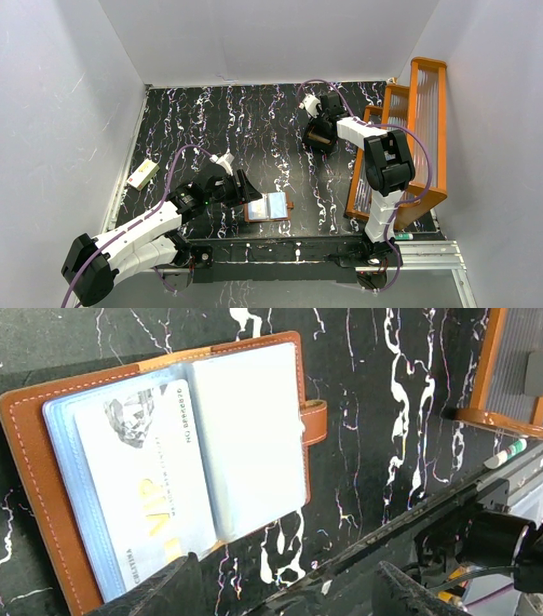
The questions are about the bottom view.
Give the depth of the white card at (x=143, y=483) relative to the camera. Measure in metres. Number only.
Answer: 0.201
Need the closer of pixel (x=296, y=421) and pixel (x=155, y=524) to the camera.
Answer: pixel (x=155, y=524)
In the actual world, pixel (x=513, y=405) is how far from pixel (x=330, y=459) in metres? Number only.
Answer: 0.273
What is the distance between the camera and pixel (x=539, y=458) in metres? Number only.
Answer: 0.630
